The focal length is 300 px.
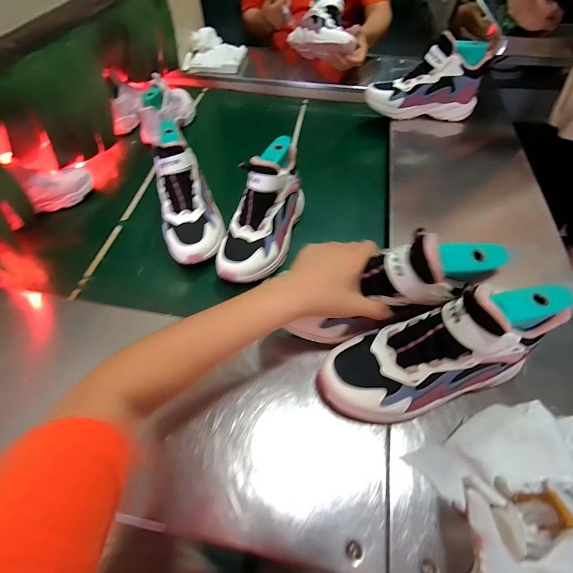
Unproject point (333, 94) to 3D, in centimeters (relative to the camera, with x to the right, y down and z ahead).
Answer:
(13.6, -55.9, 88.1)

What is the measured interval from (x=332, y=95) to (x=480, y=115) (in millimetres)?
634

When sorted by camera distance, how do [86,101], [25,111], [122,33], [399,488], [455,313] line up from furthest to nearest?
1. [122,33]
2. [86,101]
3. [25,111]
4. [399,488]
5. [455,313]

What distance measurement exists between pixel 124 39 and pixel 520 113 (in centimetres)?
119.2

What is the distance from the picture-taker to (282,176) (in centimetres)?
50.6

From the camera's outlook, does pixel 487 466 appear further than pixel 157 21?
No

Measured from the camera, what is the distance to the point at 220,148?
1126 mm

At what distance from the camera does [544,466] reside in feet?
1.013

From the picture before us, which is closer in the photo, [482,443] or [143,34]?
[482,443]

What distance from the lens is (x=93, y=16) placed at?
0.571 m

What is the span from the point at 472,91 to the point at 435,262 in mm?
667

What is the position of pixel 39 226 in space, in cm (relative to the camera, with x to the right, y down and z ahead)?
(-49.5, -12.1, 60.5)

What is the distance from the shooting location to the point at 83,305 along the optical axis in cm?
50.2

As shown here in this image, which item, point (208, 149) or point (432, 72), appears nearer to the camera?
point (432, 72)

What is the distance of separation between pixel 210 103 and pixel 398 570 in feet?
4.009

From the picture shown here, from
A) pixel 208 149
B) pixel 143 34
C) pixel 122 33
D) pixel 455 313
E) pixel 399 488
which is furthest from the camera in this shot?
pixel 208 149

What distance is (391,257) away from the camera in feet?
1.074

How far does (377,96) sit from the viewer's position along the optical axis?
726 millimetres

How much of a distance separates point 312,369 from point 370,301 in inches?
5.11

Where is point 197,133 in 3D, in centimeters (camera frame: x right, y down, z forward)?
(-31.8, -54.8, 108.3)

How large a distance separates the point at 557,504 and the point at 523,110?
119.8cm

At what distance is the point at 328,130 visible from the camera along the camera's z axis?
3.042 feet

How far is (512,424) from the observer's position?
335 mm
